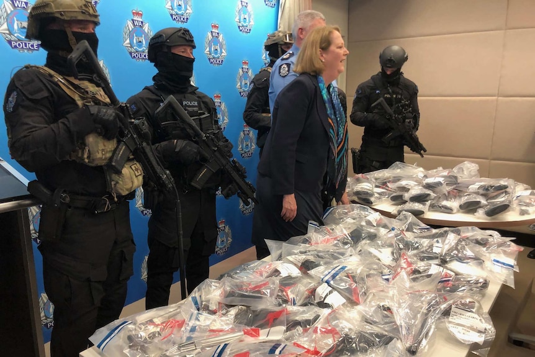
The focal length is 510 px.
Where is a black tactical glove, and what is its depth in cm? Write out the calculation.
Pixel: (105, 120)
Edges: (91, 105), (116, 134)
Apparent size = √((116 - 91)² + (134 - 105)²) = 38 px
True size ≈ 15.2 cm
Depth = focal length · true size / apparent size = 510 · 15.2 / 38 = 204.0 cm
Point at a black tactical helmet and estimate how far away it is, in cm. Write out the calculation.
Pixel: (169, 40)
Edges: (148, 48), (190, 32)
Apparent size = √((190 - 148)² + (48 - 32)²) = 45 px
True size ≈ 23.3 cm
Depth = focal length · true size / apparent size = 510 · 23.3 / 45 = 264.1 cm
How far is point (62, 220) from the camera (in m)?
2.04
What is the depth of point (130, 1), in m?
2.95
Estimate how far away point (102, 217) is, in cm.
212.9
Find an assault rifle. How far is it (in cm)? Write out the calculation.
Pixel: (126, 133)
Edges: (77, 45), (169, 192)
Apparent size = √((169 - 77)² + (192 - 45)²) = 173 px
True size ≈ 75.2 cm
Depth = focal length · true size / apparent size = 510 · 75.2 / 173 = 221.7 cm
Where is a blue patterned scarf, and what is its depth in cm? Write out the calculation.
Pixel: (335, 134)
Edges: (320, 76), (339, 197)
Apparent size = √((339 - 320)² + (197 - 76)²) = 122 px
True size ≈ 60.3 cm
Depth = focal length · true size / apparent size = 510 · 60.3 / 122 = 252.1 cm
